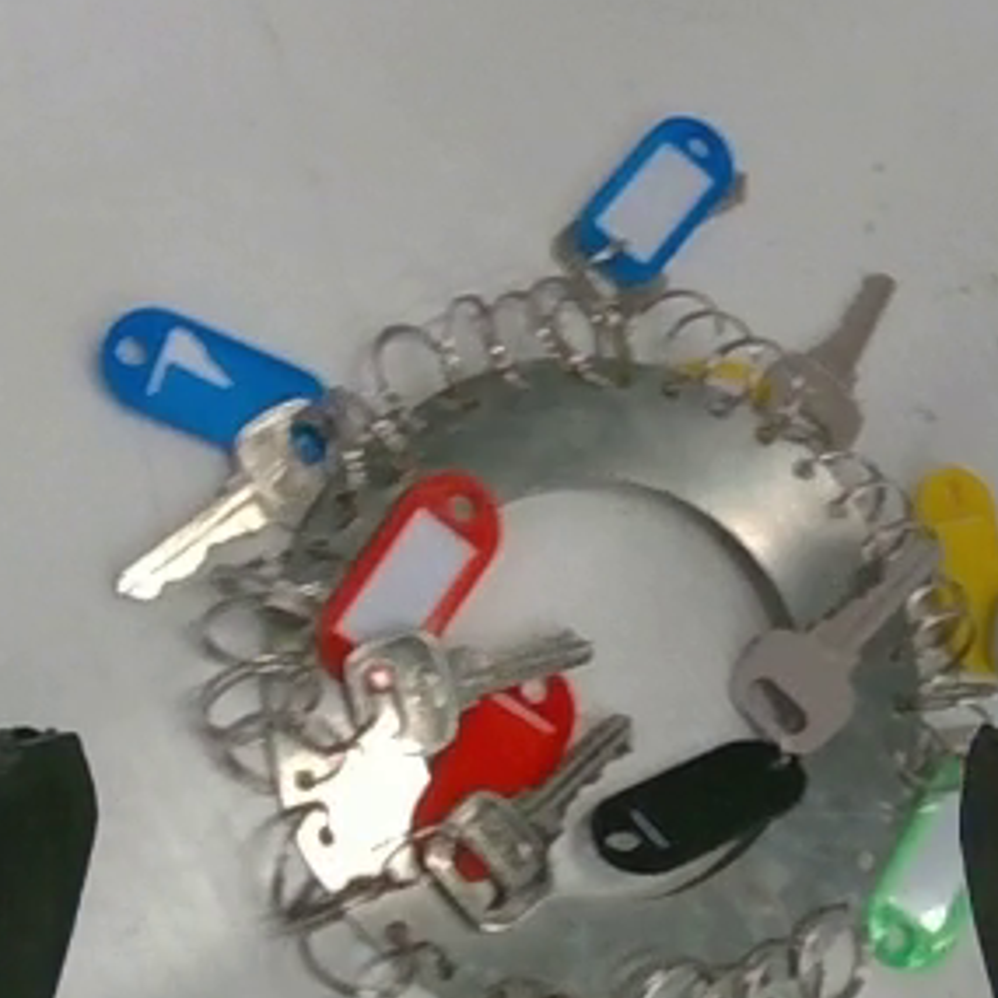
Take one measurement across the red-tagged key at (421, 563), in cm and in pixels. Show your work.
Actual span ≈ 3.9 cm
Opposite edges: (367, 640), (478, 483)
Span in the image = √((478 − 367)² + (640 − 483)²) = 192 px
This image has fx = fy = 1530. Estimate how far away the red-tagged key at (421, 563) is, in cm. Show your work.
Depth = focal length × actual span / span in the image = 1530 × 3.9 / 192 = 31.1 cm
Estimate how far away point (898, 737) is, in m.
0.328
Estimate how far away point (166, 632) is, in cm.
28.9
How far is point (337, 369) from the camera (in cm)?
31.1
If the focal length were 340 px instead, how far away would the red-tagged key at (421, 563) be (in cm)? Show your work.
Depth = focal length × actual span / span in the image = 340 × 3.9 / 192 = 6.9 cm
